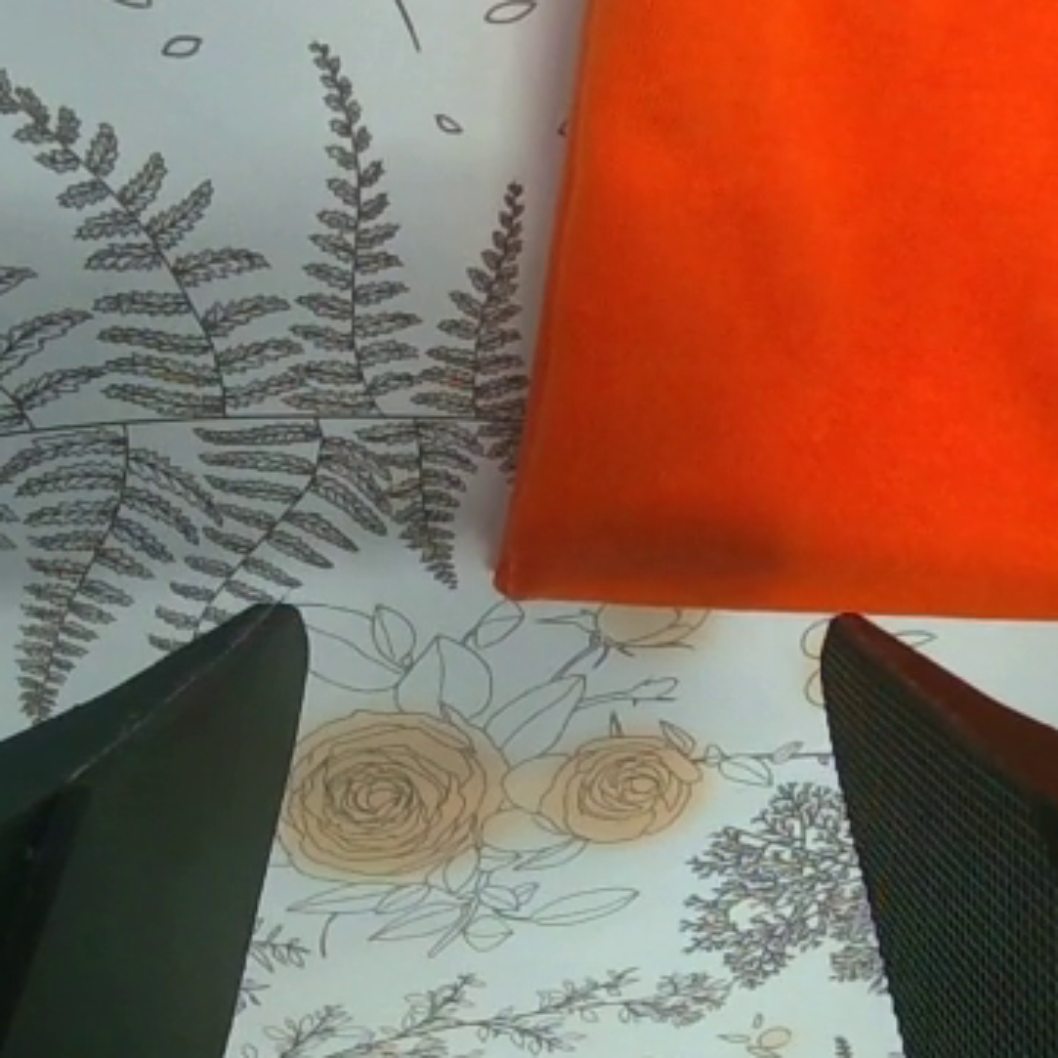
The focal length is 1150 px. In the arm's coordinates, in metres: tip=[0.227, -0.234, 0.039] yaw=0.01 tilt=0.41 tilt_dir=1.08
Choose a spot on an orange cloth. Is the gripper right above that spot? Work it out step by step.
Orange cloth: at (1038, 253)
Going straight down, the gripper lands at: (529, 568)
Error right in the picture ≈ 0.064 m
Error up in the picture ≈ 0.044 m
Picture right, in the arm's axes = (cos(yaw), sin(yaw)) = (cos(0.01), sin(0.01)) = (1.000, 0.010)
Picture up, in the arm's axes = (-sin(yaw), cos(yaw)) = (-0.010, 1.000)
Move = error right · picture right + error up · picture up = 0.064 · (1.000, 0.010) + 0.044 · (-0.010, 1.000) = (0.064, 0.045) m
Target = tip + move = (0.227, -0.234) + (0.064, 0.045) = (0.291, -0.189) m
Length of the move = √(0.064² + 0.045²) = 0.078 m
Lined up (within 0.02 m)? 0.078 ≥ 0.02, so no
